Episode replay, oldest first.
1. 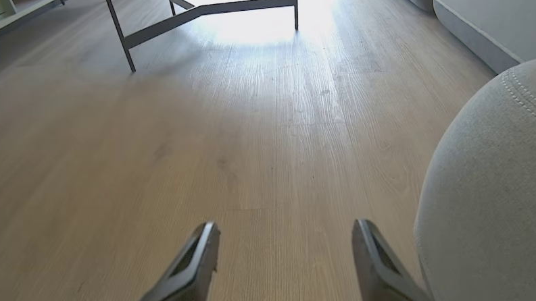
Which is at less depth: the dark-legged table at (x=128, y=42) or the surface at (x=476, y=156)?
surface at (x=476, y=156)
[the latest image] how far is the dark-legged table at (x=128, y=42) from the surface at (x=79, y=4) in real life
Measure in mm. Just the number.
1406
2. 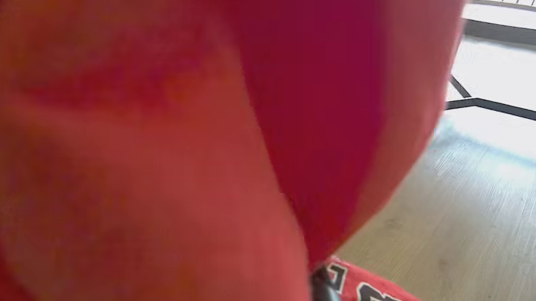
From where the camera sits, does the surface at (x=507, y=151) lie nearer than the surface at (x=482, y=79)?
Yep
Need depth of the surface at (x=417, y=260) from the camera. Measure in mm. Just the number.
769
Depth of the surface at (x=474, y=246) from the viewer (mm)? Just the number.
808
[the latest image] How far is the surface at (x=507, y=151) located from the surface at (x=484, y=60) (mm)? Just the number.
1329
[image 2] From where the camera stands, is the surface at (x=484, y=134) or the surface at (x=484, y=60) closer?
surface at (x=484, y=134)
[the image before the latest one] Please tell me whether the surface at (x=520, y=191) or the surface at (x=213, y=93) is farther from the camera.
surface at (x=213, y=93)
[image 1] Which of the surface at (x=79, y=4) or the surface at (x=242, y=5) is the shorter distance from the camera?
surface at (x=242, y=5)
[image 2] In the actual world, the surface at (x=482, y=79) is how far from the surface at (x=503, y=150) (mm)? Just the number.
857
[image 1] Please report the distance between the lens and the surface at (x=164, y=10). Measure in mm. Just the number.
1897
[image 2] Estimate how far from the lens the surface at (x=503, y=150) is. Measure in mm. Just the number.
1222
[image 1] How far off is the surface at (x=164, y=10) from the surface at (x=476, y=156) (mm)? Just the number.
1939
